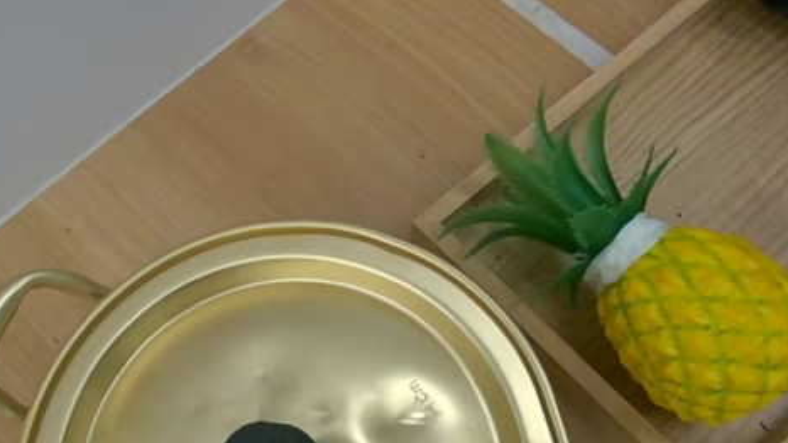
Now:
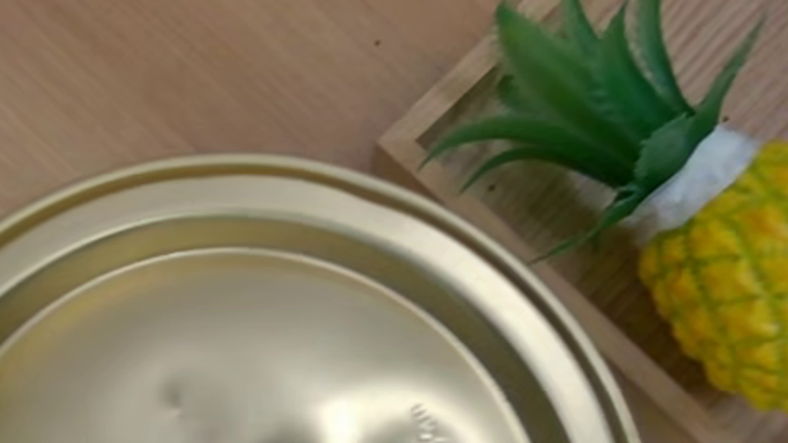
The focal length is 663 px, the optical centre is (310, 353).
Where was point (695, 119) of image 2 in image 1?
[621, 208]
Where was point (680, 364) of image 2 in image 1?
[638, 392]
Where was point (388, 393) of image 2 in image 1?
[396, 371]
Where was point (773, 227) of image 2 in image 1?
[672, 281]
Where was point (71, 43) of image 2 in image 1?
[208, 151]
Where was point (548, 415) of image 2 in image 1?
[501, 391]
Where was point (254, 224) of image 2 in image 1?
[319, 263]
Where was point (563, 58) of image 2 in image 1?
[533, 168]
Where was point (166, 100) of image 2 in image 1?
[270, 191]
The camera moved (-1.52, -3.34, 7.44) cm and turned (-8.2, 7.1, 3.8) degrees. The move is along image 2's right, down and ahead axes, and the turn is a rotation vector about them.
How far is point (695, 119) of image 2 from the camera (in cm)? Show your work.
Match in image 1: (621, 208)
Lens distortion: small
Corrected for the turn = (621, 208) rotated by (8.2, -7.1, -3.8) degrees = (524, 96)
Shift in x = 524 − 695 = -171 px
Pixels from centre = 524 − 310 = 214 px
Depth = (focal length × move right − pixels from centre × move ahead) ÷ shift = (663 × (-1.52) − 214 × 7.44) ÷ (-171) = (-1007.76 − 1592.16) ÷ (-171) = -2599.92 ÷ (-171) = 15.2 cm
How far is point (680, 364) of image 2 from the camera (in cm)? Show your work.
Match in image 1: (638, 392)
Lens distortion: small
Corrected for the turn = (638, 392) rotated by (8.2, -7.1, -3.8) degrees = (541, 279)
Shift in x = 541 − 680 = -139 px
Pixels from centre = 541 − 310 = 231 px
Depth = (focal length × move right − pixels from centre × move ahead) ÷ shift = (663 × (-1.52) − 231 × 7.44) ÷ (-139) = (-1007.76 − 1718.64) ÷ (-139) = -2726.4 ÷ (-139) = 19.6 cm
